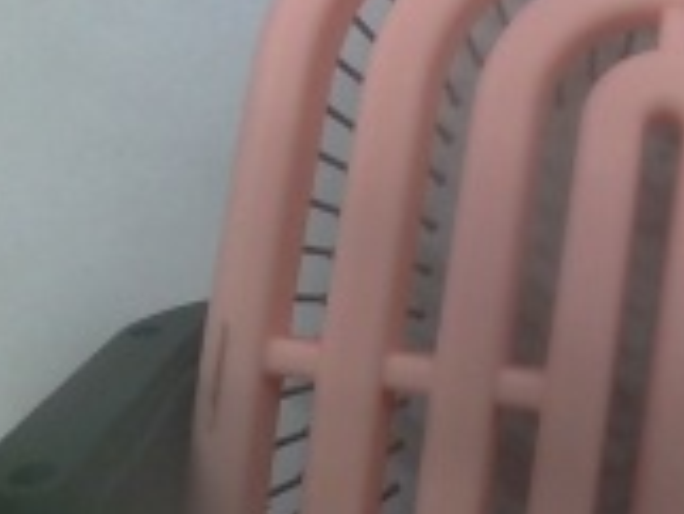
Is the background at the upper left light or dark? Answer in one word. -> Light
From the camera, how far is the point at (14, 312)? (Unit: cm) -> 13.0
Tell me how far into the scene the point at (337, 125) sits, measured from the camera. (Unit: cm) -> 8.0
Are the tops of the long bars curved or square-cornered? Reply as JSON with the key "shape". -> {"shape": "curved"}
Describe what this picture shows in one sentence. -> A blurry close-up shows a slotted pink plastic object, which looks like a hairbrush with dark bristles, next to a dark part at the lower left and a pale background.
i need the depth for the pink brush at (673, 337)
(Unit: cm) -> 6.5
